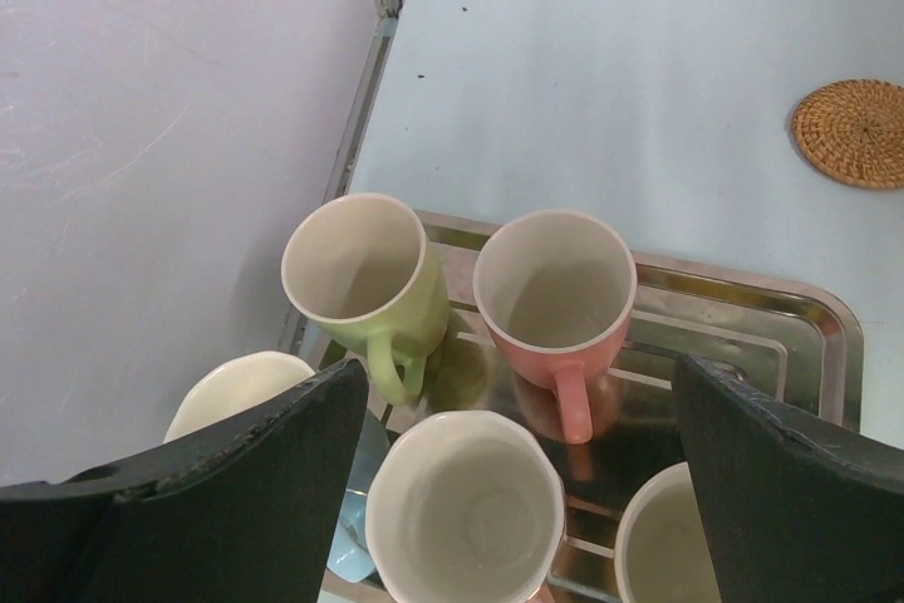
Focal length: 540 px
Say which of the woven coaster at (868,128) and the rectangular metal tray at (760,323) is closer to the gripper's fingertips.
The rectangular metal tray.

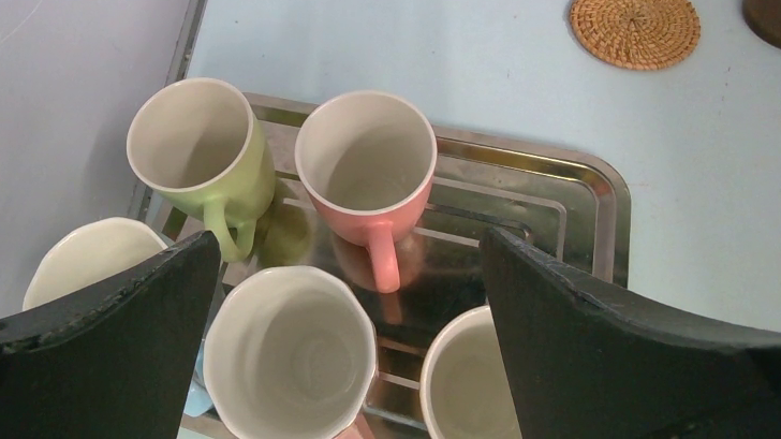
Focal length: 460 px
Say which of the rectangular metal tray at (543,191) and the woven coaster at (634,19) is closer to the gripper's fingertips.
The rectangular metal tray.

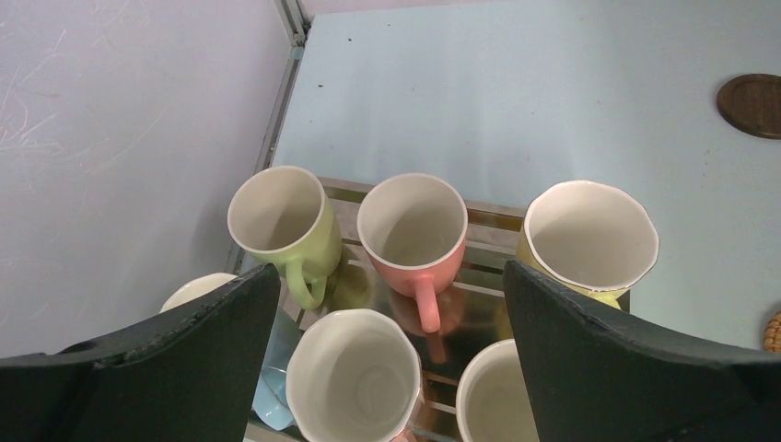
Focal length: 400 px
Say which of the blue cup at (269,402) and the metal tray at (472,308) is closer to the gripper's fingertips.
The blue cup.

